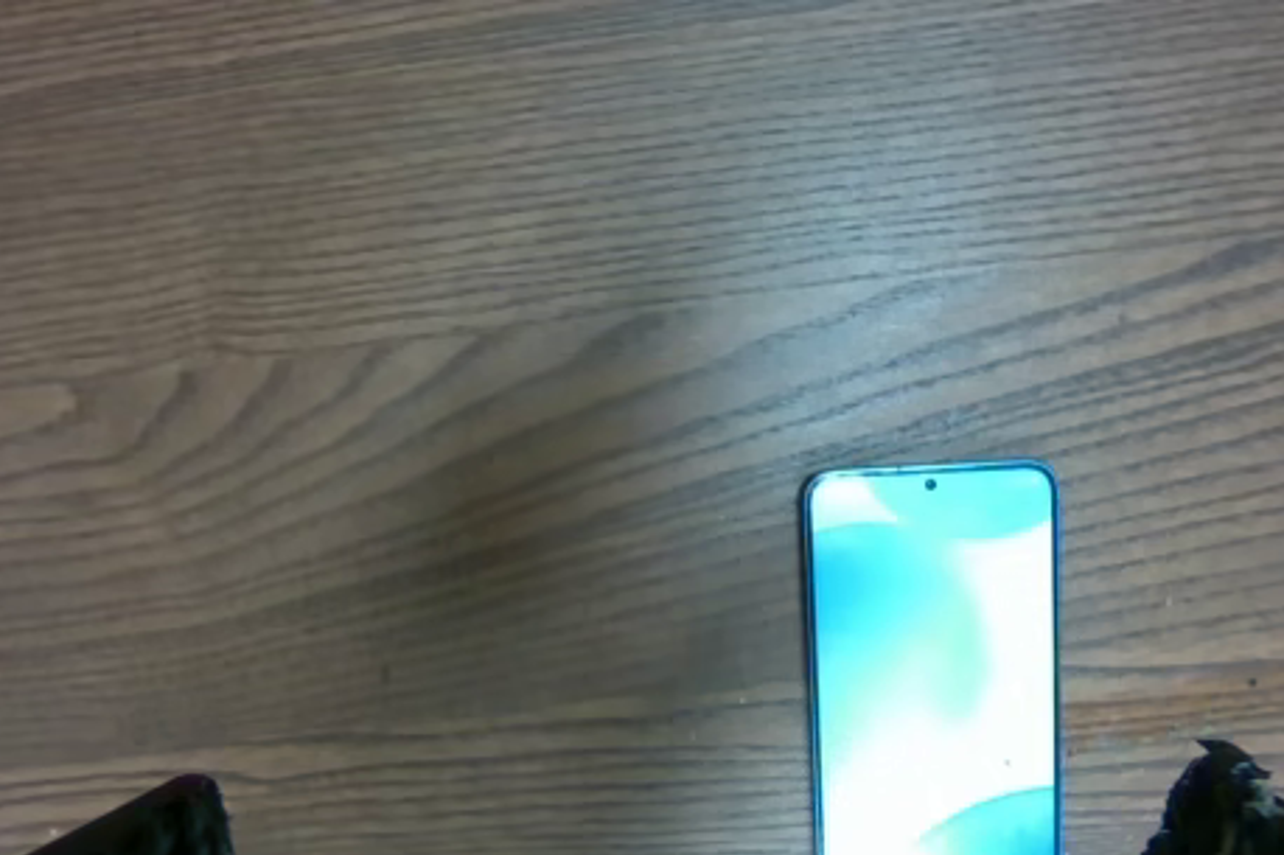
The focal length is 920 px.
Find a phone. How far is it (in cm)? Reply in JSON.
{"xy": [932, 536], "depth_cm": 27.2}
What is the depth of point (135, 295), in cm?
28.1
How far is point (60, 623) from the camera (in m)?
0.293
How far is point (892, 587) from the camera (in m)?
0.274
